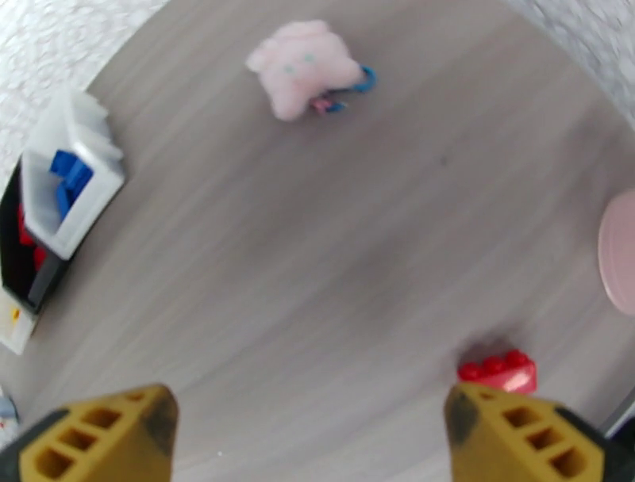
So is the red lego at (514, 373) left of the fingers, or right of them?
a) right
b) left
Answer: a
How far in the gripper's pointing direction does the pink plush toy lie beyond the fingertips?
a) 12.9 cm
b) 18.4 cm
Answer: b
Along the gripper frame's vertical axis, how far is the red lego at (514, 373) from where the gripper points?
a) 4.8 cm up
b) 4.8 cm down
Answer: b
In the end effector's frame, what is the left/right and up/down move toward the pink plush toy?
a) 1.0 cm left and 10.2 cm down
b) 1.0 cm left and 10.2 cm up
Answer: b
